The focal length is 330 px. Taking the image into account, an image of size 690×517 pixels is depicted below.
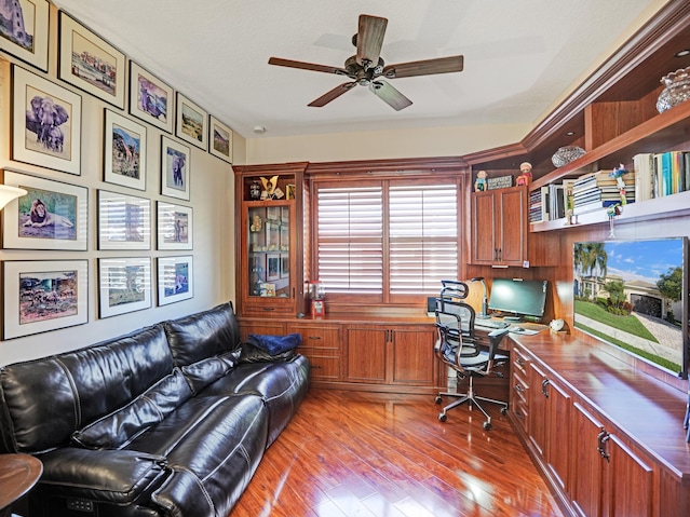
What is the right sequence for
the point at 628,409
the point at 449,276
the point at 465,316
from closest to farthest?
the point at 628,409 → the point at 465,316 → the point at 449,276

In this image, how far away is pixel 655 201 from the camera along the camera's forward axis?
5.40 feet

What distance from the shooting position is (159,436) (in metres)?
1.96

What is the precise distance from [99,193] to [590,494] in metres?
3.37

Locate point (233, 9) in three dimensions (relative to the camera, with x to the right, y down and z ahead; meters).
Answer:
(-0.68, -1.52, 2.03)

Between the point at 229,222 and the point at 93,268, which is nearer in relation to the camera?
the point at 93,268

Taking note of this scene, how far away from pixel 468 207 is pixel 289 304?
7.64 feet

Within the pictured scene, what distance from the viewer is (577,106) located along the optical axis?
2342mm

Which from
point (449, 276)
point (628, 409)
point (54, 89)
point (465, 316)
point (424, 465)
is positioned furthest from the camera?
point (449, 276)

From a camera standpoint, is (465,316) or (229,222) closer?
(465,316)

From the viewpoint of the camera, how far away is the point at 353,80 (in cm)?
252

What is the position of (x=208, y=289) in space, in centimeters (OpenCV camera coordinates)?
(-149, 34, 364)

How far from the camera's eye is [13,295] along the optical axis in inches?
69.5

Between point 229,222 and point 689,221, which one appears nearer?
point 689,221

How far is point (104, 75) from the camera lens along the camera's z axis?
2.30 metres

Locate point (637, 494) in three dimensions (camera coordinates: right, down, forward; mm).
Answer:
(1148, 927, 1298)

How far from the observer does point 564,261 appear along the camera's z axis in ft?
10.1

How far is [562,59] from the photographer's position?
2532 mm

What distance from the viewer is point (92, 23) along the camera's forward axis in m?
2.14

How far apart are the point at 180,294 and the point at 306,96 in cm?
222

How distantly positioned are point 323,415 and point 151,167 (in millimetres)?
2680

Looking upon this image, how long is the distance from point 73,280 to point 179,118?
1.77 meters

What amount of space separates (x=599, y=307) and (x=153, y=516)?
9.47ft
